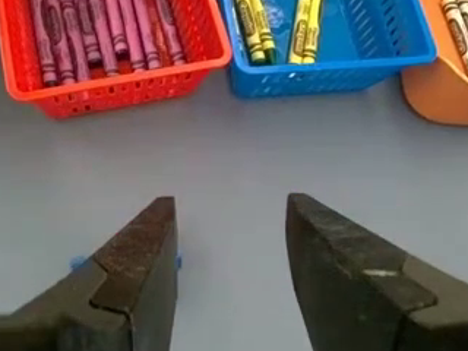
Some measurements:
What's the approach-axis offset to the purple crayon at <167, 21> from the fingertips? Roughly is fine.
217 millimetres.
Where do I need to move, side to side and up and down, to be pointing at the magenta crayon at <44, 44>? Roughly is fine.
96 millimetres left and 12 millimetres up, roughly.
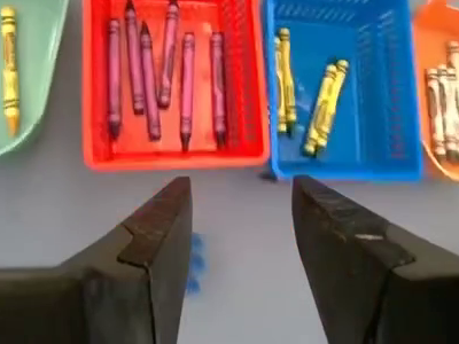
What's the approach-axis offset to the purple crayon at <173, 9> from the fingertips? Roughly is fine.
209 millimetres.
Where do I need to move, side to side and up and down, to be pointing at the magenta crayon at <132, 30>? Roughly is fine.
67 millimetres left and 33 millimetres up, roughly.
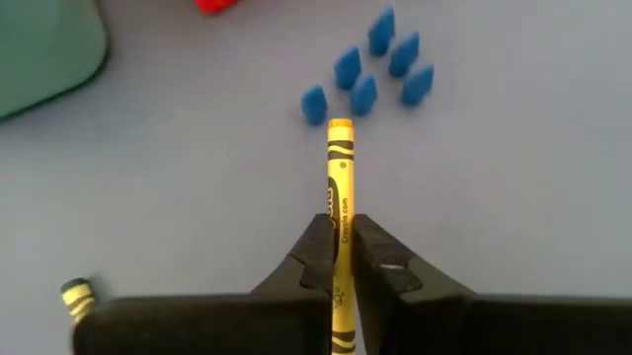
What's the approach-axis offset to the yellow crayon at <77, 296> from the fingertips? Roughly is fine.
9 millimetres.
Where do I need to move, side to side and up and down, to be pointing at the yellow crayon at <77, 296>? Roughly is fine.
108 millimetres left and 35 millimetres down, roughly.
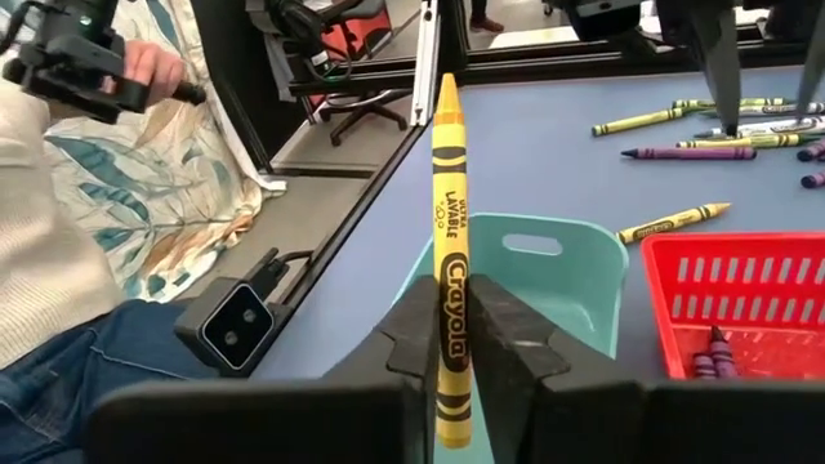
What's the approach-axis offset to the yellow paper-wrapped crayon at <665, 115> from the fingertips? Roughly is fine.
297 millimetres.
Where do I need to move, side to side and up and down, to be pointing at the purple crayon at <743, 154>? Roughly is fine.
241 millimetres right and 0 millimetres up, roughly.
